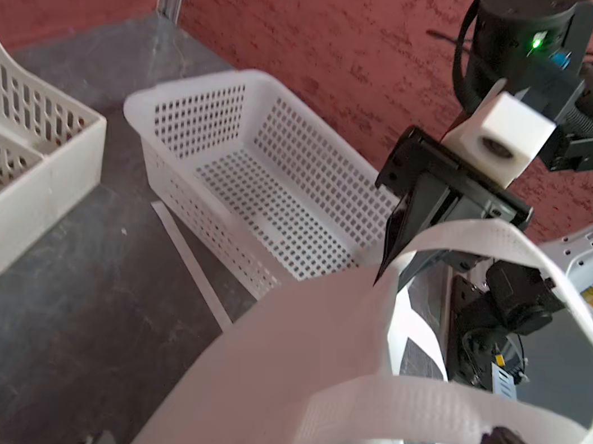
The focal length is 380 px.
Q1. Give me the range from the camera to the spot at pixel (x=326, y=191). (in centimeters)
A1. roughly 58.2 centimeters

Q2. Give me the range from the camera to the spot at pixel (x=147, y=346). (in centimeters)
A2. roughly 36.2 centimeters

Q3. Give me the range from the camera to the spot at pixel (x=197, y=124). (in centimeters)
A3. roughly 51.1 centimeters

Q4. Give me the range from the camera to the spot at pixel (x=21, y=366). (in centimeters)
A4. roughly 30.7 centimeters

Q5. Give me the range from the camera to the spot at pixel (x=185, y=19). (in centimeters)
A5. roughly 83.0 centimeters

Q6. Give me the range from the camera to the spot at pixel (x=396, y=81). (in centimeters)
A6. roughly 74.4 centimeters

